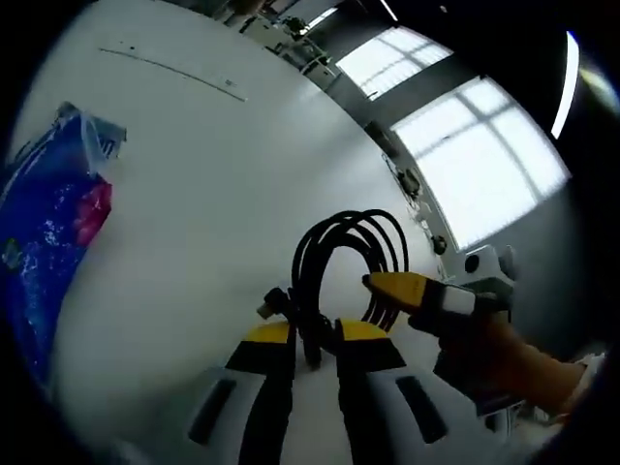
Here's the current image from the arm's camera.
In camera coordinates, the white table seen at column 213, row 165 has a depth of 174 mm.
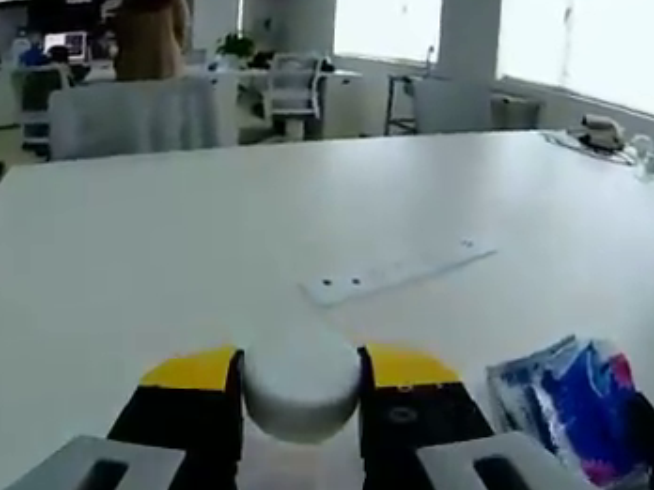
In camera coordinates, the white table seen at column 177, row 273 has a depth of 430 mm.
